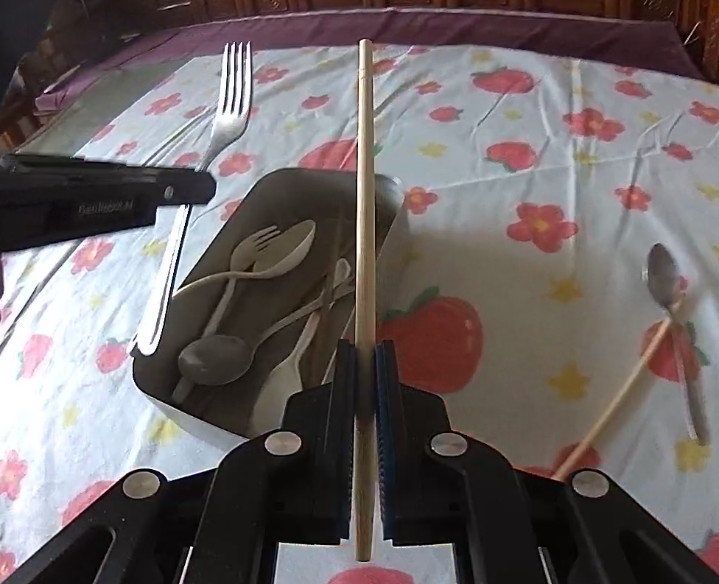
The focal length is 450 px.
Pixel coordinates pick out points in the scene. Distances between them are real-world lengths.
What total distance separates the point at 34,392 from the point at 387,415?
0.361 metres

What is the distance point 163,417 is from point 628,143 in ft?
1.585

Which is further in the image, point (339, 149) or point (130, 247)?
point (339, 149)

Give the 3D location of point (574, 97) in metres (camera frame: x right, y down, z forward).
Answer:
(0.256, -0.224, 0.457)

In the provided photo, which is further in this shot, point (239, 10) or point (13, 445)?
point (239, 10)

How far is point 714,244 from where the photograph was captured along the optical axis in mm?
291

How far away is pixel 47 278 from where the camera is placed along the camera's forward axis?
0.402 meters

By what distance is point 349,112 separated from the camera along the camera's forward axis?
50.0 cm

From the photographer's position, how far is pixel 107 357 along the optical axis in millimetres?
325

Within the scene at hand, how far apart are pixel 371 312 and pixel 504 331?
0.598 feet

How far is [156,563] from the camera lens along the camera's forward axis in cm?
6.0

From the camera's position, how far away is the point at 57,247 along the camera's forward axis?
0.435 metres

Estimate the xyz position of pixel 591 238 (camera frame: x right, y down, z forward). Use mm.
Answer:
(181, -39, 321)

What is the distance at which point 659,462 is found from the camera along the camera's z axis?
20.8cm

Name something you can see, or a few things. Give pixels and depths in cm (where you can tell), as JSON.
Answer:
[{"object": "tray", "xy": [293, 195], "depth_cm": 35.6}, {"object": "steel spoon", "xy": [667, 300], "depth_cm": 26.5}, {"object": "wooden chopstick", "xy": [364, 188]}]

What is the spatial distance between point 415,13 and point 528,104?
774 millimetres

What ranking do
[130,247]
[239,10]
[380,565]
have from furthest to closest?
[239,10], [130,247], [380,565]

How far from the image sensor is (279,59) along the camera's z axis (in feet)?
2.165
